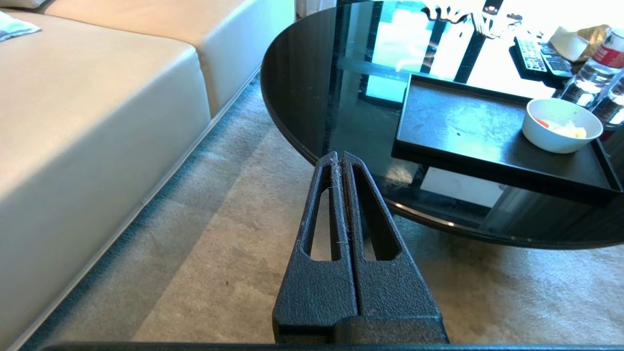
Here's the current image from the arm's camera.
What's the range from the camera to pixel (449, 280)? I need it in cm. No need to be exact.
87 cm
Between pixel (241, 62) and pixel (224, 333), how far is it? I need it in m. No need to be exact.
0.91 m
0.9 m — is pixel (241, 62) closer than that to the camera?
no
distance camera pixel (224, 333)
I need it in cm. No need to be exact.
76 cm
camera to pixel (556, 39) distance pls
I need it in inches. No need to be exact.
34 in
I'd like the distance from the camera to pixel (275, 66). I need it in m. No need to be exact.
0.75 m
